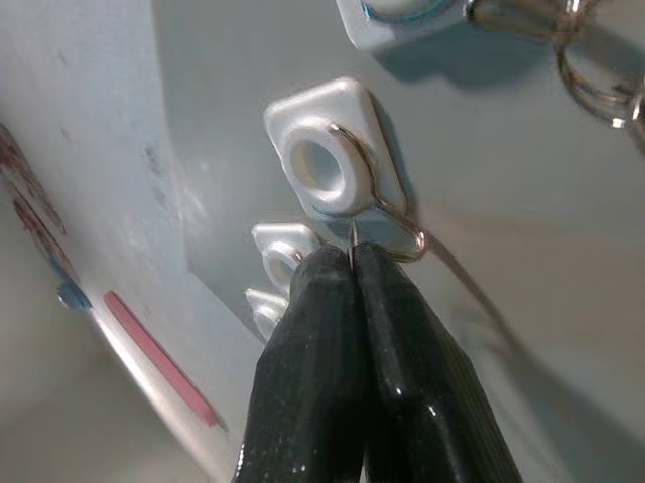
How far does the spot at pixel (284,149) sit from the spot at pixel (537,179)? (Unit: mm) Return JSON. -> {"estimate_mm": 72}
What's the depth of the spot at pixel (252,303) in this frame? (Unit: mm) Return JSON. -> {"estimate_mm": 239}
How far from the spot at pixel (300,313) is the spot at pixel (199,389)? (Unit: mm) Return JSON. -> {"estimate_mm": 629}
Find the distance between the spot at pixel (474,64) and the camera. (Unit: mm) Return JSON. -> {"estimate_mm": 80}
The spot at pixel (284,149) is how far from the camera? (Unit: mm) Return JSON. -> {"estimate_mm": 127}
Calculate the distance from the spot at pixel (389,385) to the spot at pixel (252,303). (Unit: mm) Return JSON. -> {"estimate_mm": 189}
